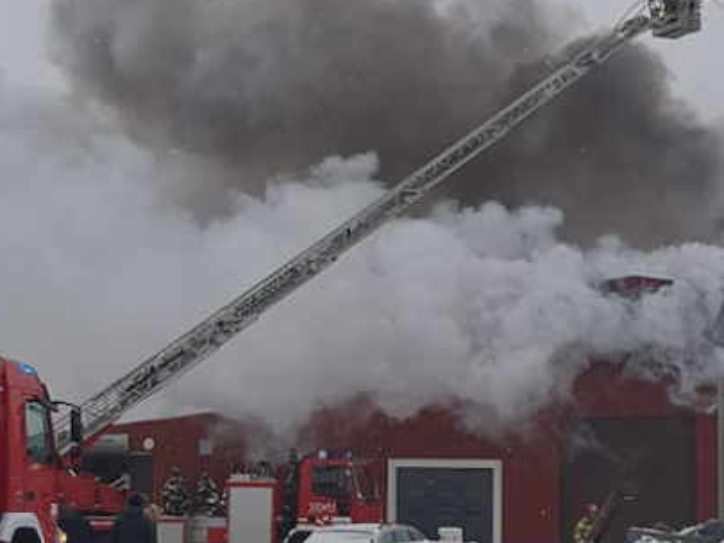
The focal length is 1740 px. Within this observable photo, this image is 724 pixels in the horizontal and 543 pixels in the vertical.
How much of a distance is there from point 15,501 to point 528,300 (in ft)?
68.9

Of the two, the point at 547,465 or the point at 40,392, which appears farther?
the point at 547,465

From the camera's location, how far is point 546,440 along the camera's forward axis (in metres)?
37.3

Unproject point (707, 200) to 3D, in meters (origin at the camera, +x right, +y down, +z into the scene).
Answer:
(9.15, -1.88, 46.23)

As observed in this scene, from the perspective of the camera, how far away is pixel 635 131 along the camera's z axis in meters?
45.4

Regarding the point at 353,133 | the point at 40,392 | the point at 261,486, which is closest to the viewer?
the point at 40,392

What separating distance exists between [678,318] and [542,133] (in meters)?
9.64

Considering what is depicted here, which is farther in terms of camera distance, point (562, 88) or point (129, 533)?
point (562, 88)

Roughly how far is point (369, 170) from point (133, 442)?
8.75 meters

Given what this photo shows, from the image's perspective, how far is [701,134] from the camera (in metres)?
45.8

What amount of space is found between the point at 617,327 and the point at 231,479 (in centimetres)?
902

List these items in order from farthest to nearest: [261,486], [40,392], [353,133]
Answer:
[353,133] > [261,486] > [40,392]

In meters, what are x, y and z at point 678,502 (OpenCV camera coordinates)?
(6.63, 4.84, 36.82)

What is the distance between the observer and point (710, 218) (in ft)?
152

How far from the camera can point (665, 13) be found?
33.7 meters

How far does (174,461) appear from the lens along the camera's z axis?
38700mm

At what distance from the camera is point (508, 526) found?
123 ft

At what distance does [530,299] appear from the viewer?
36.6m

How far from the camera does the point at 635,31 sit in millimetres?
34307

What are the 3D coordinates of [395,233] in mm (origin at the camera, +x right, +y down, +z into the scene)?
(729, -826, 37291)

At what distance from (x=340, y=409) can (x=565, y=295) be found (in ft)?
17.9

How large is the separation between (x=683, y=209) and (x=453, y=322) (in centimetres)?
1167

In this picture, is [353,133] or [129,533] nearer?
[129,533]
